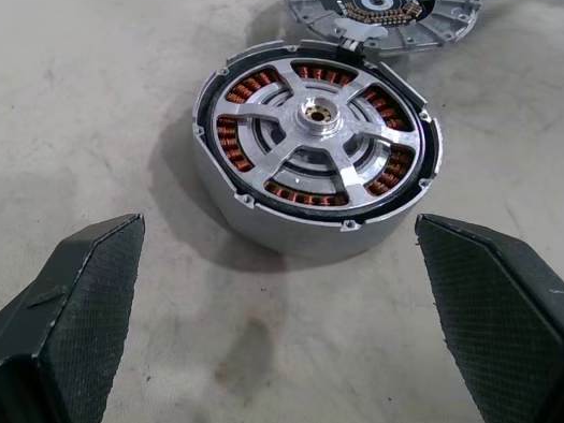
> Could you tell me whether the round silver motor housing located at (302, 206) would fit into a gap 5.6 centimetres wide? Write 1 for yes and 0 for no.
0
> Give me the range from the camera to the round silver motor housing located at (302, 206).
Roughly 14.4 centimetres
